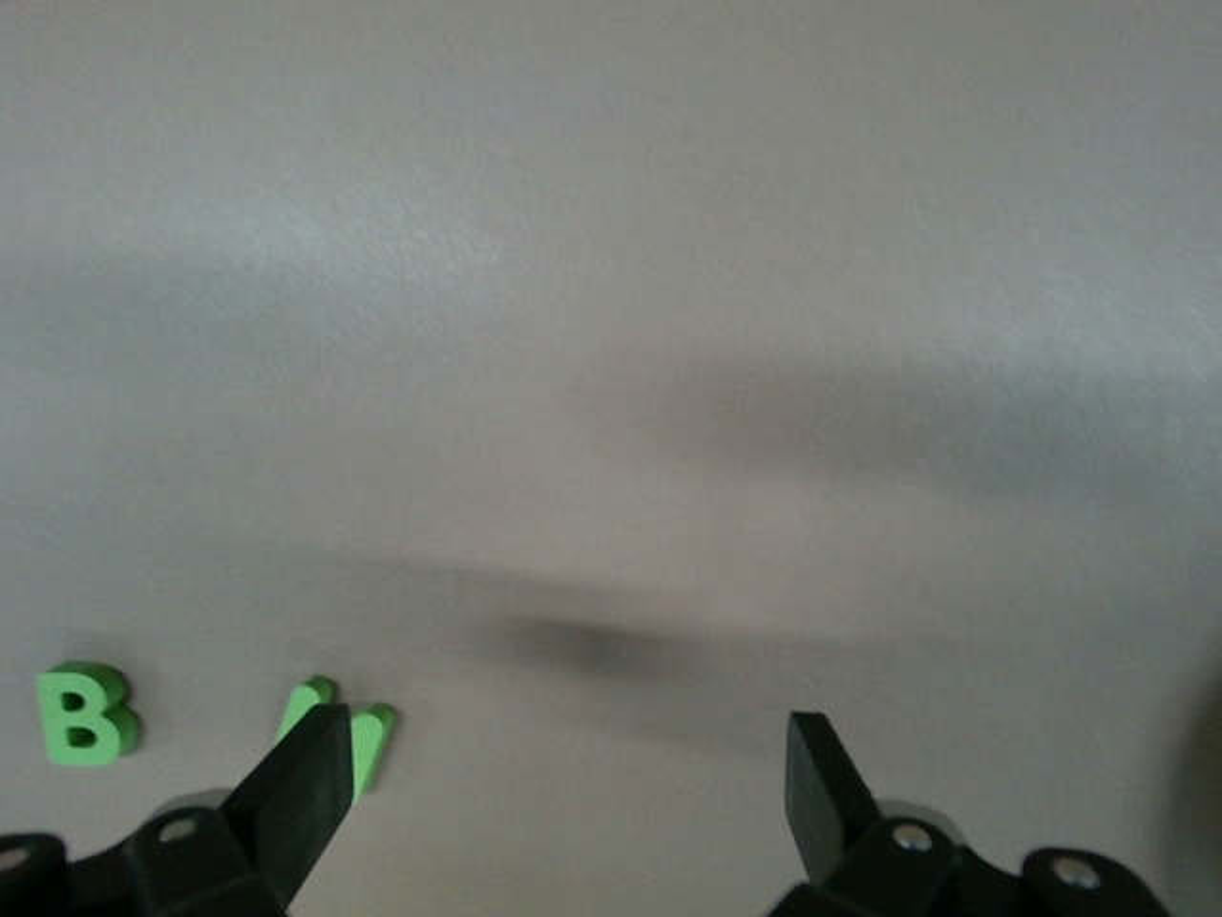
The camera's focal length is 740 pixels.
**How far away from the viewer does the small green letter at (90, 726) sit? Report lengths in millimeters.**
224 mm

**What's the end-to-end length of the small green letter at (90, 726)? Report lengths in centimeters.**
3 cm

